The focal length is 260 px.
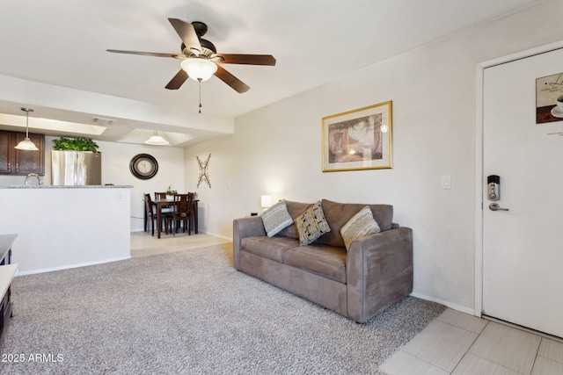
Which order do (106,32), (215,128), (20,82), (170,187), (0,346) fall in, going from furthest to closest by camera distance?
(170,187), (215,128), (20,82), (106,32), (0,346)

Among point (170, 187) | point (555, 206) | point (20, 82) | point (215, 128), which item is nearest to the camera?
point (555, 206)

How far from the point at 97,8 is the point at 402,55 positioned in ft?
8.96

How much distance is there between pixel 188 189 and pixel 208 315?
214 inches

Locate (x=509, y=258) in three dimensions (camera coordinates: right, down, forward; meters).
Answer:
(1.80, 0.56, 2.09)

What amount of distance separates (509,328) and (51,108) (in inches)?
216

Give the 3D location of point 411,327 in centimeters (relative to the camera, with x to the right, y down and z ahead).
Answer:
(100, 108, 204)

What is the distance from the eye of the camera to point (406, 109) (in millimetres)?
2689

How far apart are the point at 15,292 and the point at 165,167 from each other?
476cm

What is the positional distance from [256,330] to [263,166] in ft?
9.55

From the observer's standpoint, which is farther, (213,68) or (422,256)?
(422,256)

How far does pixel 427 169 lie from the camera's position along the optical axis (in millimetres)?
2545

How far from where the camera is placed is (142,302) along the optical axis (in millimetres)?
2451

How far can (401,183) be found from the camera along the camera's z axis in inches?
107

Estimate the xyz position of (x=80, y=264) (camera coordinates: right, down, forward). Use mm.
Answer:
(-2760, 1063, 3633)

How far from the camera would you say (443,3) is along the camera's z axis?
76.5 inches

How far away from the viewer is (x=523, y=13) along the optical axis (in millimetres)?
2016

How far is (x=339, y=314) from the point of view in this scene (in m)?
2.22

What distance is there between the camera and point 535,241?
6.50 feet

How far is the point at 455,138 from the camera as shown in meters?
2.36

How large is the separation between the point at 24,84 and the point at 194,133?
94.9 inches

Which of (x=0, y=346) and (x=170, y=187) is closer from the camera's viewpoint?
(x=0, y=346)

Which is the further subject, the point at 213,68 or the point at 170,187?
the point at 170,187
